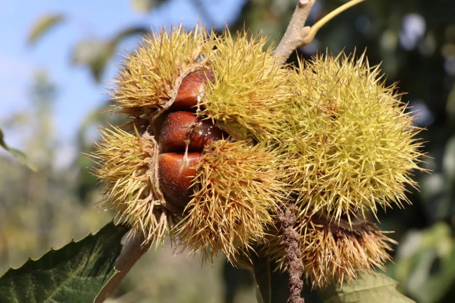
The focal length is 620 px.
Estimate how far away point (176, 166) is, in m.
0.256
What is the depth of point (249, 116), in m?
0.258
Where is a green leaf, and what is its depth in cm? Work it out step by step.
Location: (44, 26)
Edge pixels: (27, 40), (60, 13)
Size in the image = √((60 - 27)² + (40 - 13)²) = 43 px
True size ≈ 5.7 cm
Depth = focal length · true size / size in the image = 620 · 5.7 / 43 = 82.2 cm
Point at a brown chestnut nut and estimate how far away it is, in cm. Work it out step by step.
Location: (187, 133)
Edge pixels: (160, 135), (225, 132)
Size in the image = √((225 - 160)² + (135 - 132)²) = 65 px
True size ≈ 2.7 cm
Depth = focal length · true size / size in the image = 620 · 2.7 / 65 = 25.8 cm
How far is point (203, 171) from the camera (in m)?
0.253
